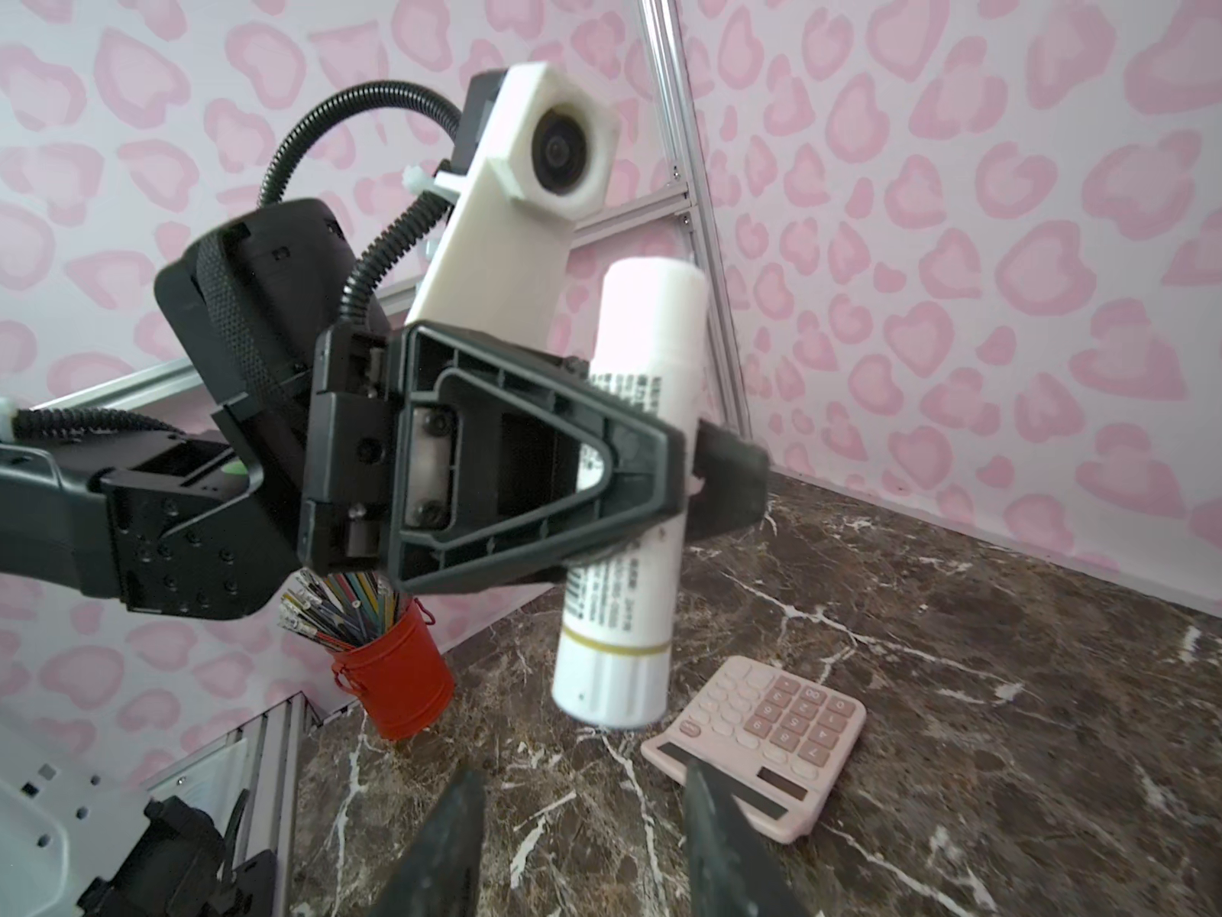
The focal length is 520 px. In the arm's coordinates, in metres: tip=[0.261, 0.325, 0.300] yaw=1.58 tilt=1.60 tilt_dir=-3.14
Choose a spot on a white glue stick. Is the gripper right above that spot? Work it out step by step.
White glue stick: at (612, 666)
Where the gripper would land: below the picture
Error right in the picture ≈ 0.009 m
Error up in the picture ≈ 0.015 m
Picture right, in the arm's axes = (cos(yaw), sin(yaw)) = (cos(1.58), sin(1.58)) = (-0.009, 1.000)
Picture up, in the arm's axes = (-sin(yaw), cos(yaw)) = (-1.000, -0.009)
Move = error right × picture right + error up × picture up = 0.009 × (-0.009, 1.000) + 0.015 × (-1.000, -0.009) = (-0.015, 0.009) m
Goal = tip + move = (0.261, 0.325) + (-0.015, 0.009) = (0.246, 0.334) m
Length of the move = √((-0.015)² + 0.009²) = 0.017 m
Lined up (within 0.02 m)? 0.017 < 0.02, so yes
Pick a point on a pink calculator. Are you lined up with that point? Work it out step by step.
Pink calculator: at (764, 724)
Where the gripper would land: below the picture
Error right in the picture ≈ 0.062 m
Error up in the picture ≈ 0.216 m
Picture right, in the arm's axes = (cos(yaw), sin(yaw)) = (cos(1.58), sin(1.58)) = (-0.009, 1.000)
Picture up, in the arm's axes = (-sin(yaw), cos(yaw)) = (-1.000, -0.009)
Move = error right × picture right + error up × picture up = 0.062 × (-0.009, 1.000) + 0.216 × (-1.000, -0.009) = (-0.217, 0.060) m
Goal = tip + move = (0.261, 0.325) + (-0.217, 0.060) = (0.044, 0.385) m
Length of the move = √((-0.217)² + 0.060²) = 0.225 m
Lined up (within 0.02 m)? 0.225 ≥ 0.02, so no
